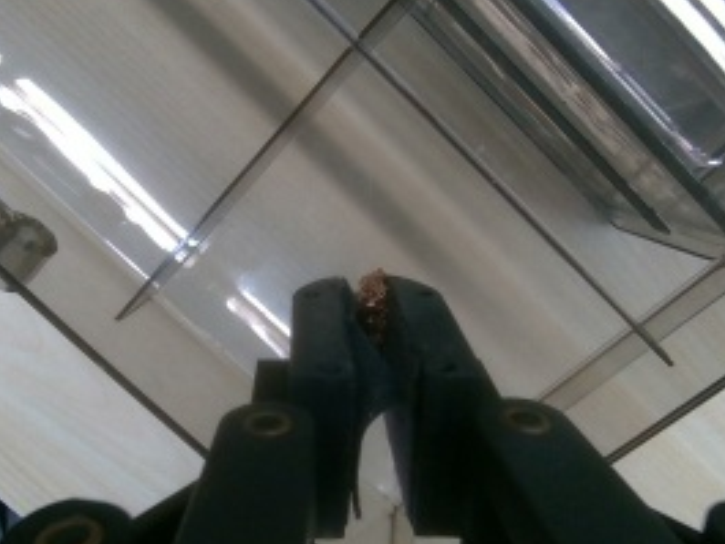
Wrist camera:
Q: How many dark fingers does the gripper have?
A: The gripper has two dark fingers.
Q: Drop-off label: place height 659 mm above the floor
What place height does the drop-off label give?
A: The label gives a place height of 659 mm above the floor.
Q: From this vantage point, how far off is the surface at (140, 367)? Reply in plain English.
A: 10.5 cm, roughly.
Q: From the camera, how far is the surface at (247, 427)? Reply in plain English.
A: Approximately 6.9 cm.
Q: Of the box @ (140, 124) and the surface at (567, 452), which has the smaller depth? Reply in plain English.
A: Closer: the surface at (567, 452)
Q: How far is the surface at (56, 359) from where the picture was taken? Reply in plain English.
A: Its depth is about 19.8 cm.
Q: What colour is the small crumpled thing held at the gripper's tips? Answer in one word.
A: Copper
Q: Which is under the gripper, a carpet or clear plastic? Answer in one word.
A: Plastic
